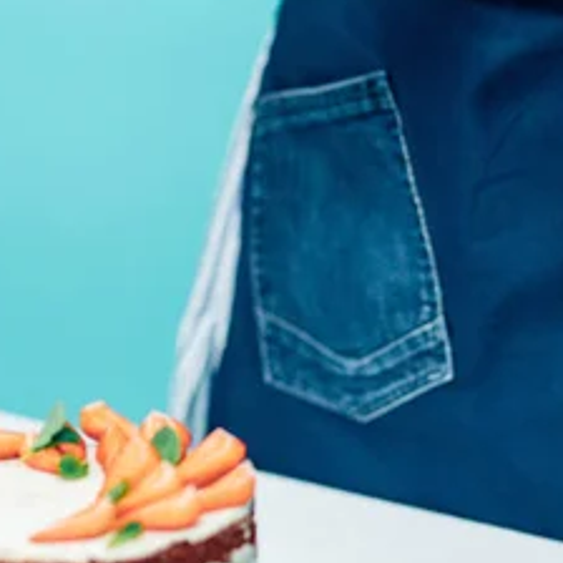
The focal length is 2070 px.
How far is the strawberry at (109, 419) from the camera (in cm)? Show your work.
Edges: (79, 427), (136, 427)
True span ≈ 2.7 cm
Span in pixels = 136 - 79 = 57 px
Depth = focal length · true span / span in pixels = 2070 · 2.7 / 57 = 98.1 cm
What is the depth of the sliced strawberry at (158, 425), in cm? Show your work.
Edges: (140, 421), (191, 445)
True span ≈ 2.6 cm
Span in pixels = √((191 - 140)² + (445 - 421)²) = 56 px
Depth = focal length · true span / span in pixels = 2070 · 2.6 / 56 = 96.1 cm
